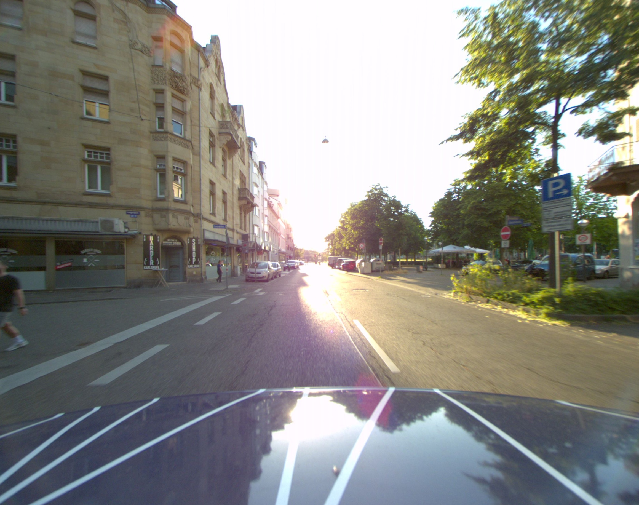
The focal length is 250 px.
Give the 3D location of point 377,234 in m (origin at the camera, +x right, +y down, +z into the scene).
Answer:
(6.80, -2.12, 30.22)

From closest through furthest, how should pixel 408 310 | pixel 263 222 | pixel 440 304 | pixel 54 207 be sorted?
1. pixel 408 310
2. pixel 440 304
3. pixel 54 207
4. pixel 263 222

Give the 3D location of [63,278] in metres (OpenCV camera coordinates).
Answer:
(-12.98, 1.32, 12.03)

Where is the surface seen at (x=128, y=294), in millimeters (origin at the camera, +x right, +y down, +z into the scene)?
(-9815, 2175, 12337)

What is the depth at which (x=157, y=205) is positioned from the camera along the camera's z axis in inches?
581

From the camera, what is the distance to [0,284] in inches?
161

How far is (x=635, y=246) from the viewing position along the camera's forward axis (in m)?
10.2

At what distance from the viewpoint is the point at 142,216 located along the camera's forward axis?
44.9 feet

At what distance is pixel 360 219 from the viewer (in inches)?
1280

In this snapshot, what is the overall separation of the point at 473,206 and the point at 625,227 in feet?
51.2

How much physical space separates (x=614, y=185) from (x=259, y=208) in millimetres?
32962

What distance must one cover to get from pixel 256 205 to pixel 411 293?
26.3 meters

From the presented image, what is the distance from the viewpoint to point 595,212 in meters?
33.6

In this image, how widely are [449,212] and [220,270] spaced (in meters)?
29.1

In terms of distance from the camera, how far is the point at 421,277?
69.4ft

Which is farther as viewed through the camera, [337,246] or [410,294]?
[337,246]

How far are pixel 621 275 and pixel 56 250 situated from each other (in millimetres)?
27084

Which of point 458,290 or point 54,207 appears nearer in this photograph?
point 458,290

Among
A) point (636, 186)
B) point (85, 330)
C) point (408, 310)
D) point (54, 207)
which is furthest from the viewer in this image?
point (54, 207)

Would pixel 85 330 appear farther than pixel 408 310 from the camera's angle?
No

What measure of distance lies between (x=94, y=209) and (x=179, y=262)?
517 centimetres

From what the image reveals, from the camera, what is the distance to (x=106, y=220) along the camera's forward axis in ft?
40.9

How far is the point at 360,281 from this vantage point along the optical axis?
19333 millimetres
